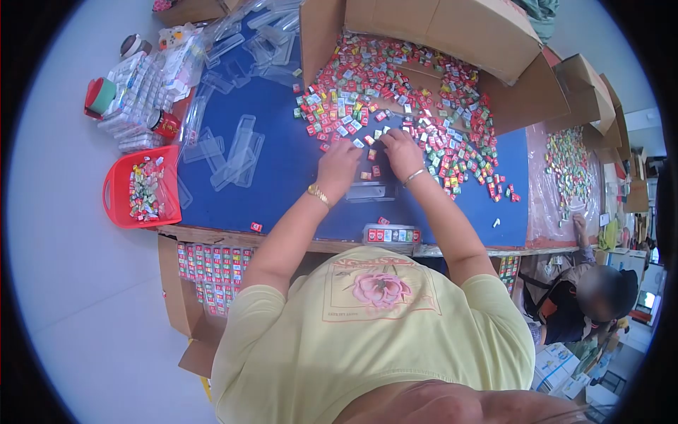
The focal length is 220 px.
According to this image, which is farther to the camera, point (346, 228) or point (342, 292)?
point (346, 228)

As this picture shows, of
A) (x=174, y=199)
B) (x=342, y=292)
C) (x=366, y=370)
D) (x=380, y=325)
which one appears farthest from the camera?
(x=174, y=199)

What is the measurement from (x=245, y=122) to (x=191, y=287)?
2.203 feet

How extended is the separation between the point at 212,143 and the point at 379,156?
0.434 m

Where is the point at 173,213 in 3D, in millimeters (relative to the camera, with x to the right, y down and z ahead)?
(-467, -4, 478)

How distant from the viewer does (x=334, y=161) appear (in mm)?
424

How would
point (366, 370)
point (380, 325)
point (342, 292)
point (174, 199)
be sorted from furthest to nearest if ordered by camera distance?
1. point (174, 199)
2. point (342, 292)
3. point (380, 325)
4. point (366, 370)

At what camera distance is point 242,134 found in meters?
0.485

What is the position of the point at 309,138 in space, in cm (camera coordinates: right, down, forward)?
(-7.4, -18.4, 49.6)

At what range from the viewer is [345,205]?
518 mm

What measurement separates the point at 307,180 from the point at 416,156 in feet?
0.833

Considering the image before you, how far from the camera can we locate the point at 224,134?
0.478 m

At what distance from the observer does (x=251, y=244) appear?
18.74 inches

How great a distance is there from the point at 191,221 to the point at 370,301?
1.678 ft

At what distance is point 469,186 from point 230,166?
63.1 cm

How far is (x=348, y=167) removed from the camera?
42.3cm

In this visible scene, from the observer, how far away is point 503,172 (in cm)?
52.5

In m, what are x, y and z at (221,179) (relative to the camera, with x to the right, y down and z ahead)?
(-0.301, -0.091, 0.486)

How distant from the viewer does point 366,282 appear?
0.285 metres

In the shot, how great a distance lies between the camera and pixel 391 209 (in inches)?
20.93

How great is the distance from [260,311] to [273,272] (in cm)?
9.2

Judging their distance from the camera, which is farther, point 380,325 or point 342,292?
point 342,292

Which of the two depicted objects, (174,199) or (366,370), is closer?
(366,370)
